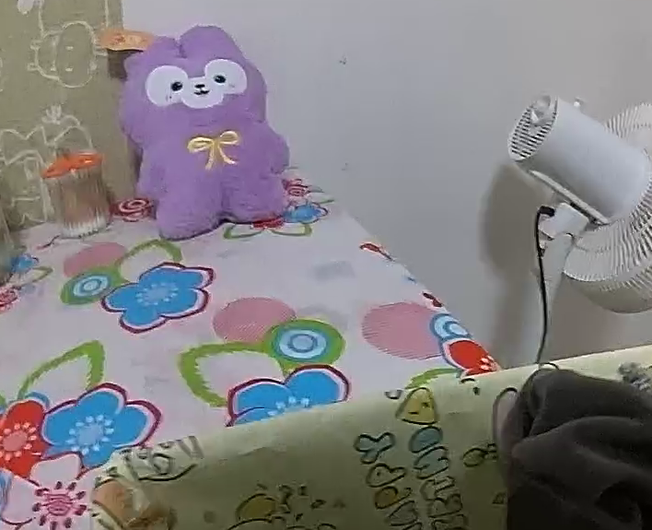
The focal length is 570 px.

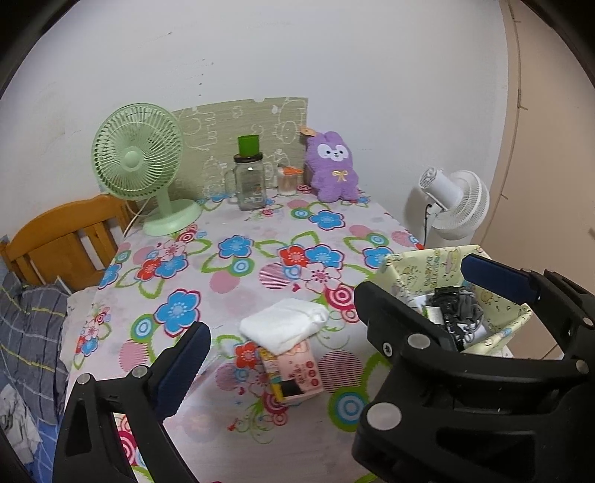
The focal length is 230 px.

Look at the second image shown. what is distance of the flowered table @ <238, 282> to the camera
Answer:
I'd estimate 368 mm.
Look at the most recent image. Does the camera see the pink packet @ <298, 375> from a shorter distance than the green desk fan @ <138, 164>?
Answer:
yep
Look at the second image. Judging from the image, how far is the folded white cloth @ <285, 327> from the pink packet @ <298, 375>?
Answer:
That's roughly 54 mm.
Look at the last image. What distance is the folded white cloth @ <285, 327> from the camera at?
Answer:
Maybe 236 mm.
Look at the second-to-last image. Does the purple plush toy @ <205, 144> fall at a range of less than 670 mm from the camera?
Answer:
yep
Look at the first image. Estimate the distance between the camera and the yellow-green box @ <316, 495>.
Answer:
Maybe 151 mm.
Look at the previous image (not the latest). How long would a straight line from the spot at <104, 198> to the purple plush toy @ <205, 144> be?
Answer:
Somewhere around 127 mm.
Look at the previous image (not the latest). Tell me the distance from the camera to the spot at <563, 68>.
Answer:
About 727 mm from the camera.
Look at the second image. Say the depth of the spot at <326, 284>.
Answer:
Somewhere near 367 mm.
